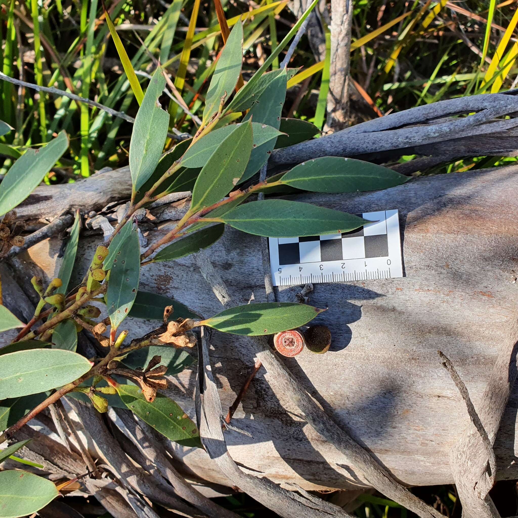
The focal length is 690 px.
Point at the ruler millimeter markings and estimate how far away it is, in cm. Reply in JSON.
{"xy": [340, 254], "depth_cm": 32.8}
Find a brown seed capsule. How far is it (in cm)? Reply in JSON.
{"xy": [289, 343], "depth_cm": 31.8}
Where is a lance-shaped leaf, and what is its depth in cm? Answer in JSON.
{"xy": [288, 219], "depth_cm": 29.1}
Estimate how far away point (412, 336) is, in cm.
31.9
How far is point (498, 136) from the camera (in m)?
0.340
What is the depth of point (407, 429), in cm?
32.4
